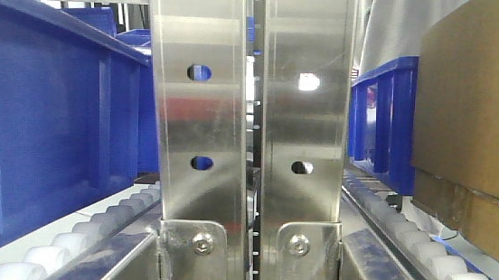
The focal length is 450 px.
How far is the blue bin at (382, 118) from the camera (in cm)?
64.2
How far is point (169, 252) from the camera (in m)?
0.258
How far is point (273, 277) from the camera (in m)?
0.266
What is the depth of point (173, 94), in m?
0.233
